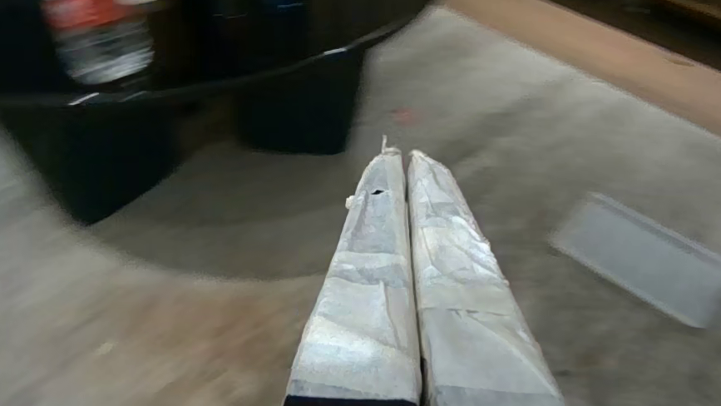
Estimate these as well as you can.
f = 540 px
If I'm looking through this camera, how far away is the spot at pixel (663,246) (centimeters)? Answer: 98.5
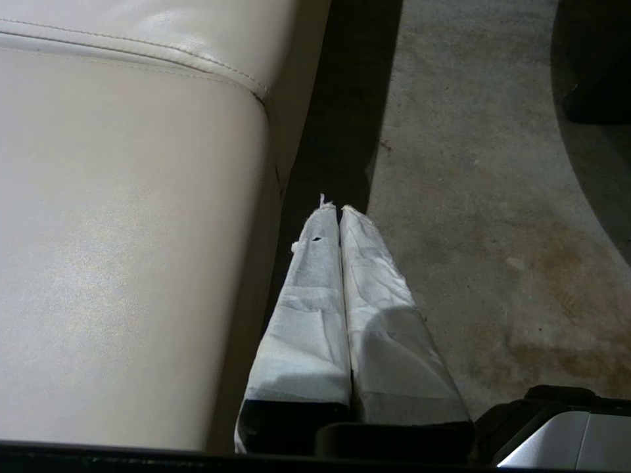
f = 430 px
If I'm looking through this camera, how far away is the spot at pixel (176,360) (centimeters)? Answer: 21.5
